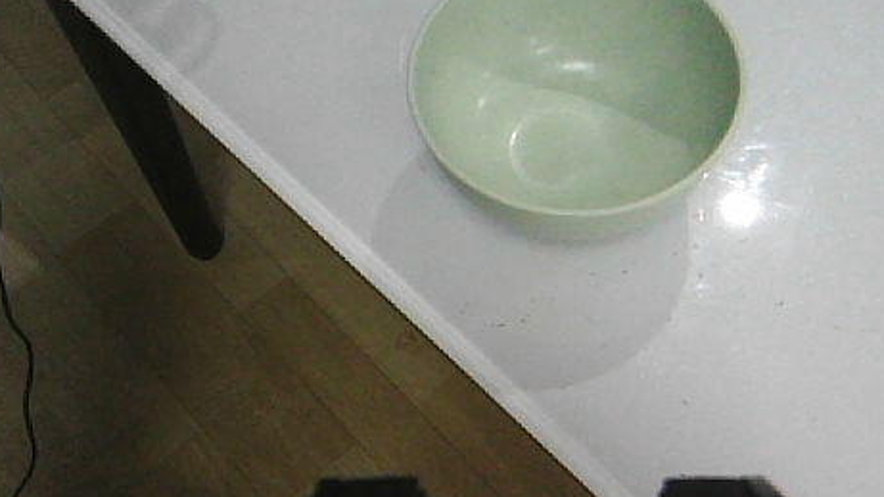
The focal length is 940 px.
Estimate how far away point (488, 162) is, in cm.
40.9
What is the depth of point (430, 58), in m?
0.381
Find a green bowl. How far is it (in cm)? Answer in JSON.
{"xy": [576, 77], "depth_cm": 43.0}
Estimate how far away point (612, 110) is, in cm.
42.5
